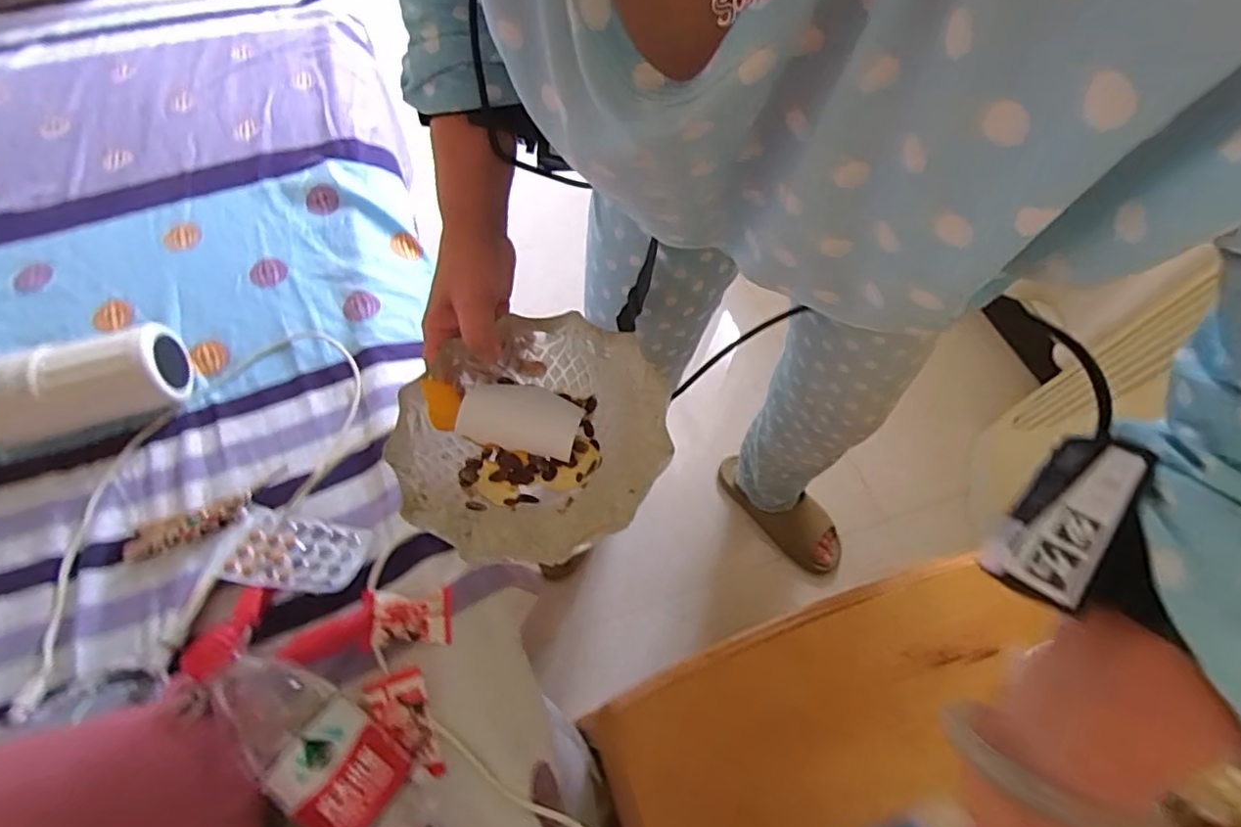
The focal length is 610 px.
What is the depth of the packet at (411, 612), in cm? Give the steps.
Edge pixels: (371, 615), (451, 615)
Real size ≈ 5.7 cm
Size in the image = 451 - 371 = 80 px
Depth = focal length * real size / size in the image = 610 * 5.7 / 80 = 43.5 cm
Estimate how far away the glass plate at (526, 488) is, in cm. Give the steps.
Edge pixels: (384, 446), (674, 446)
Real size ≈ 18.5 cm
Size in the image = 674 - 384 = 290 px
Depth = focal length * real size / size in the image = 610 * 18.5 / 290 = 38.9 cm
